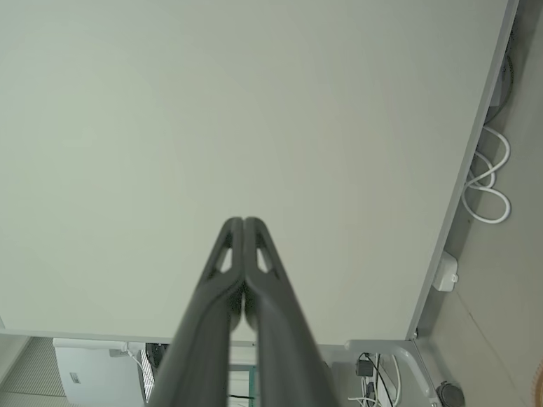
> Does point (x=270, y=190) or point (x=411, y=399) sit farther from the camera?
point (x=411, y=399)
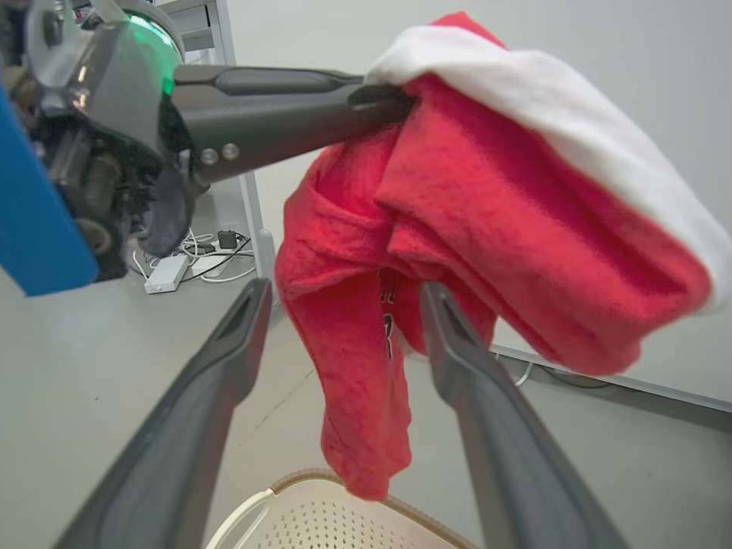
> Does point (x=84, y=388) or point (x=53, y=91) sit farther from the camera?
point (x=84, y=388)
